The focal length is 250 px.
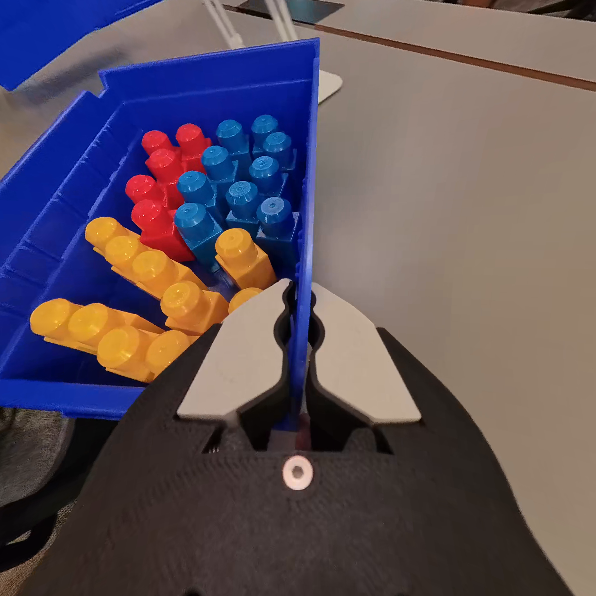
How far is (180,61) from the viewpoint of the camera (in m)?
0.222

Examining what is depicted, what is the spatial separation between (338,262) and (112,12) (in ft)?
2.014

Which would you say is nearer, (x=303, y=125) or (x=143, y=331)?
(x=143, y=331)

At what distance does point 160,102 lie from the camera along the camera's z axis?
0.246 meters

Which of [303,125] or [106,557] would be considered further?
[303,125]

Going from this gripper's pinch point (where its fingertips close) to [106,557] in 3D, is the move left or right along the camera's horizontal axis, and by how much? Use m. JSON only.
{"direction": "left", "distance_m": 0.031}

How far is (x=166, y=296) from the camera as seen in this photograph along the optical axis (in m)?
0.153

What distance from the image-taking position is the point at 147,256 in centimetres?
16.6

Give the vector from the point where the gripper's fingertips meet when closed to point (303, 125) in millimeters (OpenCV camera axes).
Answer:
(5, -166, 107)

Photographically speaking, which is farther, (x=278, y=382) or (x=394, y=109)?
(x=394, y=109)

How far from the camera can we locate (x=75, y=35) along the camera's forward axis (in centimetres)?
41.5

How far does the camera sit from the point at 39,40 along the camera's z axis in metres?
0.394

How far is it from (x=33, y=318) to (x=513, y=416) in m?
0.305

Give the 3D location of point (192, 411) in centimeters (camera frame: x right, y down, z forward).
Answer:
(-2.7, 3.0, 6.5)

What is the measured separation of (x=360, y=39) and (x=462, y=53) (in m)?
0.173

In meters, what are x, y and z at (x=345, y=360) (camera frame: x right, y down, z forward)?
(0.015, 0.020, 0.080)

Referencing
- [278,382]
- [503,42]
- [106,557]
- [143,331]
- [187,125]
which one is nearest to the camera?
[106,557]

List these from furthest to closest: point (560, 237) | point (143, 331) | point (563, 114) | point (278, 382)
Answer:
1. point (563, 114)
2. point (560, 237)
3. point (143, 331)
4. point (278, 382)

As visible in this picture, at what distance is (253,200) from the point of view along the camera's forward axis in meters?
0.193

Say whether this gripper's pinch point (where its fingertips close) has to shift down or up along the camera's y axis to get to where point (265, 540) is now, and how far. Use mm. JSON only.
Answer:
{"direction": "down", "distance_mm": 48}

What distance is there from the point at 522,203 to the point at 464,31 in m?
0.372

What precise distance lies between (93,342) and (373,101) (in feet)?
1.366

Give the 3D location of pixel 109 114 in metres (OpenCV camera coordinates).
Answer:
(-0.178, -0.173, 0.236)

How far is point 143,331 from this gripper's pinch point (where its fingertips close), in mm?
98

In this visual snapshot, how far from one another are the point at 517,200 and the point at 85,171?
38.8 centimetres

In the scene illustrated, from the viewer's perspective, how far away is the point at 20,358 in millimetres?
166

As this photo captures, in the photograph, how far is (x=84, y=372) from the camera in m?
0.198
